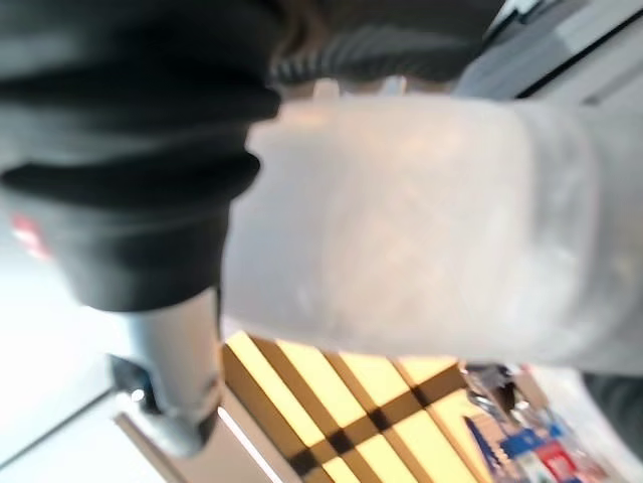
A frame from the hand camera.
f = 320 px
How far away from the viewer does point (218,323) sit?
(A) 8 centimeters (B) 36 centimeters (C) 77 centimeters (D) 17 centimeters
Answer:
(A)
How far away from the viewer does point (611,223) sit?
(A) 6 centimeters (B) 9 centimeters (C) 14 centimeters (D) 21 centimeters
Answer:
(B)
How far away from the viewer does point (263,238) sit?
(A) 13 centimeters (B) 9 centimeters
Answer:
(B)
How far away from the viewer does point (564,236) sit?
(A) 9 centimeters (B) 18 centimeters (C) 4 centimeters (D) 36 centimeters
Answer:
(A)
